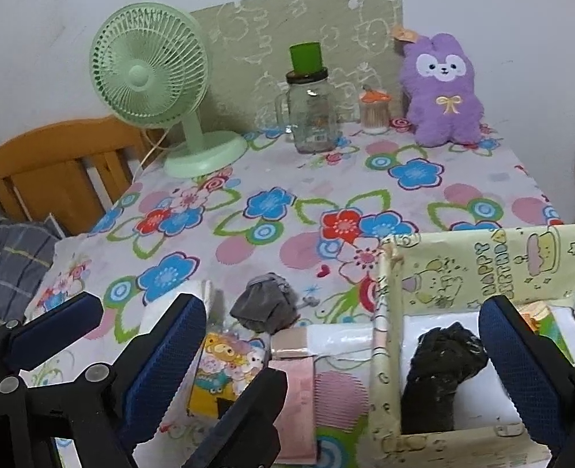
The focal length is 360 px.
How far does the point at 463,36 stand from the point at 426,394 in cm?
64.5

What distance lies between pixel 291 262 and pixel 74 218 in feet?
2.952

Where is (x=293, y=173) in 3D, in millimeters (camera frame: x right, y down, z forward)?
(9, -97, 565)

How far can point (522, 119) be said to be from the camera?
2.038 ft

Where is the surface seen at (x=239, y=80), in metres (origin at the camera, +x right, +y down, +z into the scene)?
(-0.107, -0.316, 0.691)

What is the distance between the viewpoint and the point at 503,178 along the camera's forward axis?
0.442 metres

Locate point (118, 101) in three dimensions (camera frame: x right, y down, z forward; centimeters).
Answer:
(-28.9, -20.9, 51.5)

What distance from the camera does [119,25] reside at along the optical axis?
43.3 cm

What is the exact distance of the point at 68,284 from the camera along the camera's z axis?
1.465ft

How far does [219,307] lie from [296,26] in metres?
0.535

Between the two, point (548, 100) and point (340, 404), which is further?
point (548, 100)

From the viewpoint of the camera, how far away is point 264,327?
12.25 inches

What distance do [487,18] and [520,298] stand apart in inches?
22.47

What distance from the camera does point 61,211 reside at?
3.182ft

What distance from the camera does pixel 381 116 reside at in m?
0.612

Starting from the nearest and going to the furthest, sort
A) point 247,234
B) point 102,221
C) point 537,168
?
point 247,234 < point 102,221 < point 537,168

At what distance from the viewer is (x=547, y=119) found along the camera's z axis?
1.987ft

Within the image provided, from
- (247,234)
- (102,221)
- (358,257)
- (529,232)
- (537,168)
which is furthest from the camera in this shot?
(537,168)

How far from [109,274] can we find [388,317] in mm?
395

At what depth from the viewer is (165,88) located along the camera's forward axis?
0.495 meters

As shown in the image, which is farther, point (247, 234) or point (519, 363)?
point (247, 234)

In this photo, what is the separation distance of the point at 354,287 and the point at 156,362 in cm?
28.7
